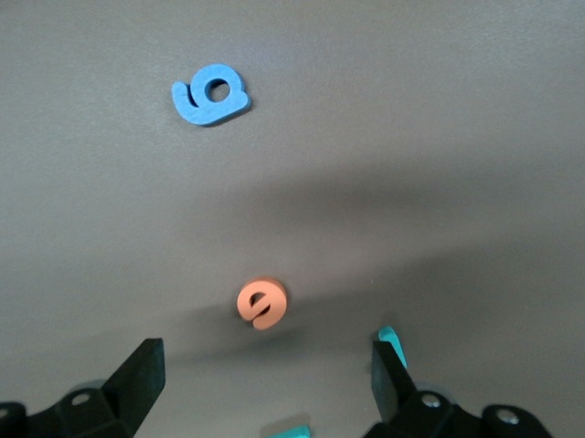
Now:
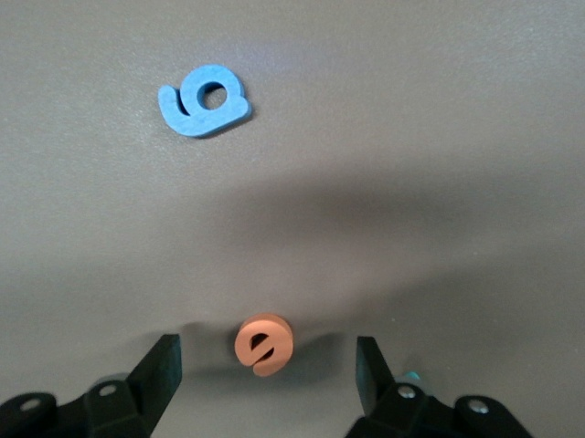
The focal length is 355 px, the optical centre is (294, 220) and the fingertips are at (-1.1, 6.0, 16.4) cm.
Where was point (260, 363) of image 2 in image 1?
[258, 318]
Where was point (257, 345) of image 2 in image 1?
[256, 302]
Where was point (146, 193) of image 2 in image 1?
[161, 174]
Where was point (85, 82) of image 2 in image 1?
[108, 78]
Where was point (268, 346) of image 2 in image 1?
[265, 303]
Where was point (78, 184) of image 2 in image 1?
[102, 166]
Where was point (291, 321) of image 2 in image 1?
[286, 285]
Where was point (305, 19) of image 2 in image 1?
[296, 24]
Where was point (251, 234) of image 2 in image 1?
[252, 212]
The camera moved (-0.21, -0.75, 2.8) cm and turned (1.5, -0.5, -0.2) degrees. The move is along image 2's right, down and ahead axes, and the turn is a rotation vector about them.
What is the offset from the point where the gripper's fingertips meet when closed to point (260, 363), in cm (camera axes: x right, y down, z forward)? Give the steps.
Same point in image 1: (258, 318)
Lens distortion: small
Corrected for the turn = (258, 318) rotated by (-1.5, 0.5, 0.2) degrees = (261, 328)
Shift in y = 328 − 363 = -35 px
Pixels from centre = 328 − 220 = 108 px
Depth = (focal length × move down − pixels from centre × move ahead) ÷ shift = (355 × (-0.75) − 108 × 2.8) ÷ (-35) = (-266.25 − 302.4) ÷ (-35) = -568.65 ÷ (-35) = 16.2 cm
Right of the camera = (x − centre x) × depth ÷ focal length = (260 − 294) × 16.2 ÷ 355 = -1.6 cm
Down from the camera = (y − centre y) × depth ÷ focal length = (363 − 220) × 16.2 ÷ 355 = 6.5 cm
From the fingertips = (right, down, depth) − fingertips = (-1.6, 6.5, 16.2) − (-1.1, 6.0, 16.4) = (-0.5, 0.5, -0.2) cm
Between the fingers? yes
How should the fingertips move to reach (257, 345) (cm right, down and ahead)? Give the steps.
Same point in image 1: (256, 302)
Lens distortion: small
Corrected for the turn = (256, 302) rotated by (-1.5, 0.5, 0.2) degrees = (259, 312)
Shift in y = 312 − 345 = -33 px
Pixels from centre = 312 − 220 = 92 px
Depth = (focal length × move down − pixels from centre × move ahead) ÷ shift = (355 × (-0.75) − 92 × 2.8) ÷ (-33) = (-266.25 − 257.6) ÷ (-33) = -523.85 ÷ (-33) = 15.9 cm
Right of the camera = (x − centre x) × depth ÷ focal length = (257 − 294) × 15.9 ÷ 355 = -1.7 cm
Down from the camera = (y − centre y) × depth ÷ focal length = (345 − 220) × 15.9 ÷ 355 = 5.6 cm
From the fingertips = (right, down, depth) − fingertips = (-1.7, 5.6, 15.9) − (-1.1, 6.0, 16.4) = (-0.6, -0.4, -0.5) cm
Between the fingers? yes
